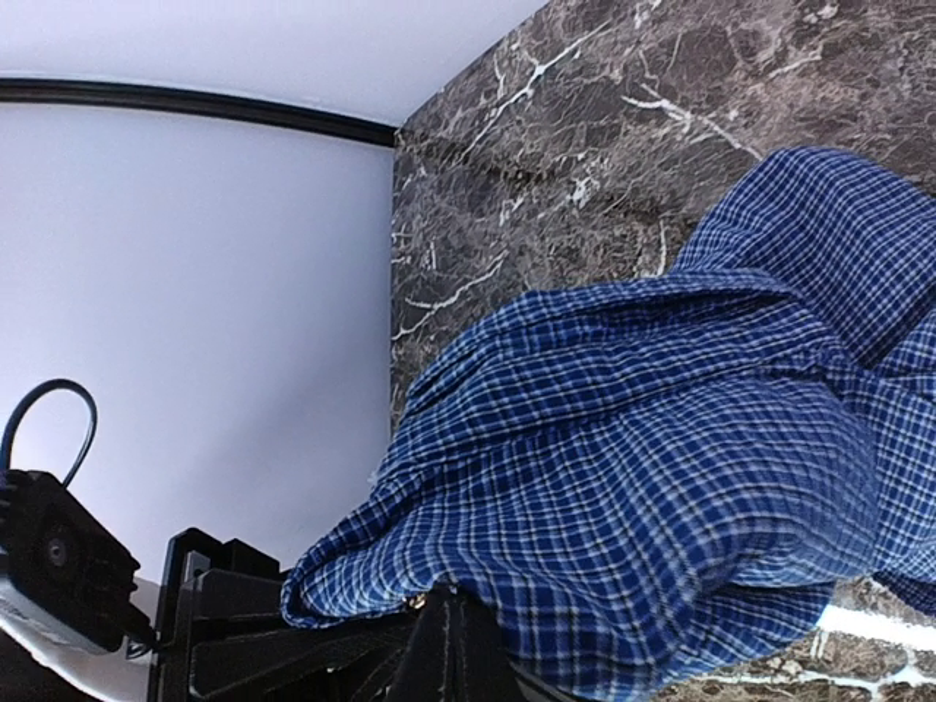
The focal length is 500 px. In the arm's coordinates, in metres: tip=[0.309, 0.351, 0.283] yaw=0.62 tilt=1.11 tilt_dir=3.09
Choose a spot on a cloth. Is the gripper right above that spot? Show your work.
Cloth: pixel (651, 467)
Where the gripper would land: (837, 471)
Gap right in the image ≈ 0.011 m (measured parallel to the ground, though from here the point appears left of the landing spot)
Gap up in the image ≈ 0.027 m
Image right, in the arm's axes = (cos(yaw), sin(yaw)) = (cos(0.62), sin(0.62)) = (0.814, 0.581)
Image up, in the arm's axes = (-sin(yaw), cos(yaw)) = (-0.581, 0.814)
Move = gap right × image right + gap up × image up = 0.011 × (0.814, 0.581) + 0.027 × (-0.581, 0.814) = (-0.007, 0.028) m
Target = tip + move = (0.309, 0.351) + (-0.007, 0.028) = (0.302, 0.379) m
Length of the move = √((-0.007)² + 0.028²) = 0.029 m
Lined up (within 0.02 m)? 0.029 ≥ 0.02, so no
